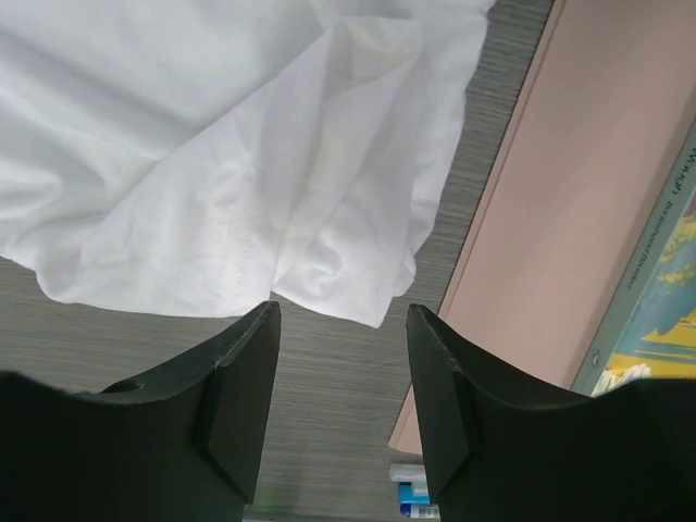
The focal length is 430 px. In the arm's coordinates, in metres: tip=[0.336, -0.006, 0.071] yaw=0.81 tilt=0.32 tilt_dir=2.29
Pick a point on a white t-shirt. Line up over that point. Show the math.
White t-shirt: pixel (326, 239)
Going straight down, the gripper lands at: (340, 252)
Error right in the image: about -0.006 m
Error up in the image: about 0.007 m
Image right, in the arm's axes = (cos(yaw), sin(yaw)) = (cos(0.81), sin(0.81)) = (0.689, 0.724)
Image up, in the arm's axes = (-sin(yaw), cos(yaw)) = (-0.724, 0.689)
Move = error right * image right + error up * image up = -0.006 * (0.689, 0.724) + 0.007 * (-0.724, 0.689) = (-0.009, 0.000) m
Goal = tip + move = (0.336, -0.006) + (-0.009, 0.000) = (0.327, -0.006) m
Distance to move = sqrt((-0.009)^2 + 0.000^2) = 0.009 m
Lined up already (within 0.02 m)? 0.009 < 0.02, so yes
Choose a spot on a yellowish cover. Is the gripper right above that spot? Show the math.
Yellowish cover: pixel (663, 294)
Going straight down, the gripper lands at: (340, 252)
Error right in the image: about 0.144 m
Error up in the image: about -0.016 m
Image right, in the arm's axes = (cos(yaw), sin(yaw)) = (cos(0.81), sin(0.81)) = (0.689, 0.724)
Image up, in the arm's axes = (-sin(yaw), cos(yaw)) = (-0.724, 0.689)
Move = error right * image right + error up * image up = 0.144 * (0.689, 0.724) + (-0.016) * (-0.724, 0.689) = (0.111, 0.093) m
Goal = tip + move = (0.336, -0.006) + (0.111, 0.093) = (0.447, 0.087) m
Distance to move = sqrt(0.111^2 + 0.093^2) = 0.145 m
Lined up (within 0.02 m)? 0.145 >= 0.02, so no
